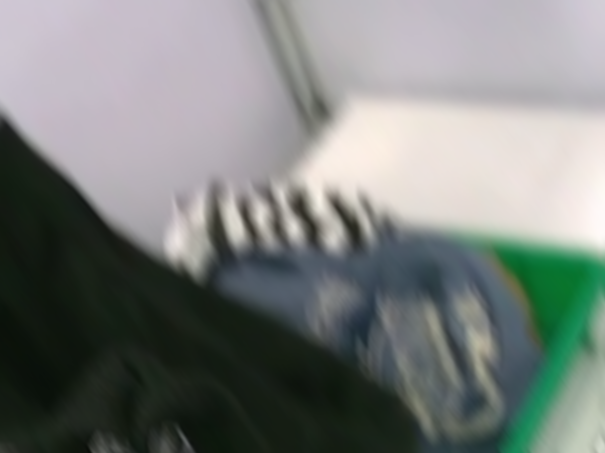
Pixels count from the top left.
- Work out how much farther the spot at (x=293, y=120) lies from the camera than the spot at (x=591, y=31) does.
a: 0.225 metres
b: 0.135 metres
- a
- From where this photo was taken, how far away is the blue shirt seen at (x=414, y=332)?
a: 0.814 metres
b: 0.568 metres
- b
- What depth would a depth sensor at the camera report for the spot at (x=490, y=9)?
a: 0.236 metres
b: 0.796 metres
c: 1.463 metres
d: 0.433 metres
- b
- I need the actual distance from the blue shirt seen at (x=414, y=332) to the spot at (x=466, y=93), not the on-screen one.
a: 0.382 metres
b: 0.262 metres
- a
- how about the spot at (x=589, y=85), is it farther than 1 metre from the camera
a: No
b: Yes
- a
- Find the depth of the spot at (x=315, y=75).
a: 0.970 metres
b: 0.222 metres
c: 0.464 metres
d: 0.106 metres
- a
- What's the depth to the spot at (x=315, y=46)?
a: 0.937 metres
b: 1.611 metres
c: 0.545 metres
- a
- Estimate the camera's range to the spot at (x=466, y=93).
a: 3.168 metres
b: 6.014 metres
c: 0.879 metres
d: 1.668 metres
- c
